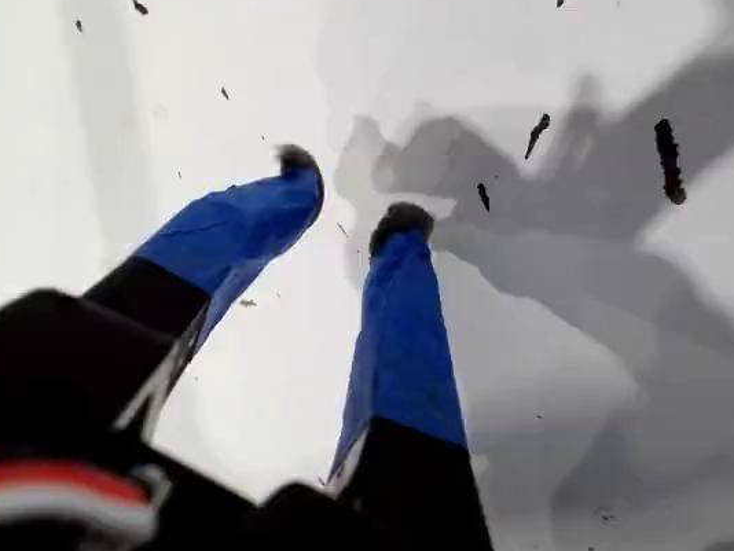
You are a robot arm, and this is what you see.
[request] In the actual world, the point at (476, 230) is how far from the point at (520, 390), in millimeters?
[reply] Around 42mm, point to point.
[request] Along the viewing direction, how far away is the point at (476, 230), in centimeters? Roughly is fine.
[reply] About 16cm from the camera.
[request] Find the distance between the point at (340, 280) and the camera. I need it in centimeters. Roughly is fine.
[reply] Somewhere near 18cm.
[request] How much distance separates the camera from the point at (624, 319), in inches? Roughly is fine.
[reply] Estimated at 6in.
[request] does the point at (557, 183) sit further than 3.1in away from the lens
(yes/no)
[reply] Yes
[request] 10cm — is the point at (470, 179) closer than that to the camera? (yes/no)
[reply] No
